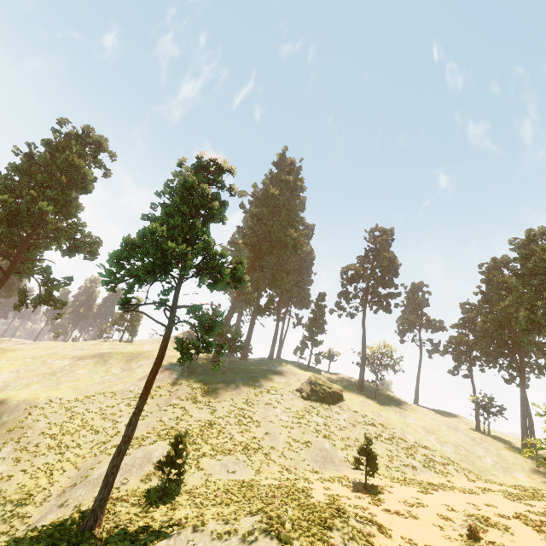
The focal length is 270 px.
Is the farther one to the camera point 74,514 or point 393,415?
point 393,415

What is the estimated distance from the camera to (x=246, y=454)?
22406mm

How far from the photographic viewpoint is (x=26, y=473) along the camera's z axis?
19.9 meters

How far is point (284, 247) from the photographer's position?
5744 cm

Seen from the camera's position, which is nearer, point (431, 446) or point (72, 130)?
point (431, 446)

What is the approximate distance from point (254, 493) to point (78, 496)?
10.8 meters

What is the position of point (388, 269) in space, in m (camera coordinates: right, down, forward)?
(22.92, -0.76, 54.12)

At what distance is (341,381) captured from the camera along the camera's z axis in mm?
51844

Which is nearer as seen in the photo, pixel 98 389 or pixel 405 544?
pixel 405 544

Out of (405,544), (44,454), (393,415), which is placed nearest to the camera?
(405,544)

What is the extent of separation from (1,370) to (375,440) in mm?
47982

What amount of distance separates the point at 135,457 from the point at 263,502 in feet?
32.2

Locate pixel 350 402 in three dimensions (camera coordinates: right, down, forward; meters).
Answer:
(10.55, 17.67, 37.31)

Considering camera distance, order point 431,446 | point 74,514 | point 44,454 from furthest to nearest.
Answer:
point 431,446 > point 44,454 > point 74,514

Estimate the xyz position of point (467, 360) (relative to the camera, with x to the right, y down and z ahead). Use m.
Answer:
(35.26, 15.89, 49.59)

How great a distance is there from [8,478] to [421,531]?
27.1m

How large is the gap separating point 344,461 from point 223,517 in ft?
48.3

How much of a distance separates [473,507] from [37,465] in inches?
1254

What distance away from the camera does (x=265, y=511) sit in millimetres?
11828

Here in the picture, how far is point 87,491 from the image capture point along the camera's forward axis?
1702 centimetres

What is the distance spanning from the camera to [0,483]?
62.2 ft

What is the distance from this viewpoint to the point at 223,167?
70.5ft

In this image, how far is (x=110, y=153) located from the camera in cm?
3722
